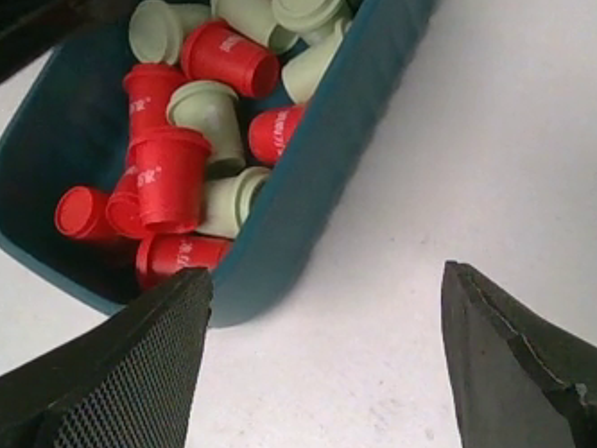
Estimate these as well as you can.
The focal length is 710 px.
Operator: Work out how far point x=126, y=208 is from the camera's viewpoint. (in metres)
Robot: 0.330 metres.
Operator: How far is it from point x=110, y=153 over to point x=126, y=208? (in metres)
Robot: 0.073 metres.
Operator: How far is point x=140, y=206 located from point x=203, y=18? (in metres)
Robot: 0.123 metres.
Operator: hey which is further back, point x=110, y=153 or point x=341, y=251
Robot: Point x=110, y=153.
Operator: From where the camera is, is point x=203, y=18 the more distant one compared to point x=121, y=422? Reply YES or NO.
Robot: YES.
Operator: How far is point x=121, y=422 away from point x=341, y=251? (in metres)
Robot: 0.225 metres.
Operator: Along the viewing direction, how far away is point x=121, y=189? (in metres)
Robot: 0.333 metres.
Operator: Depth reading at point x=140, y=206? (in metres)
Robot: 0.310 metres.
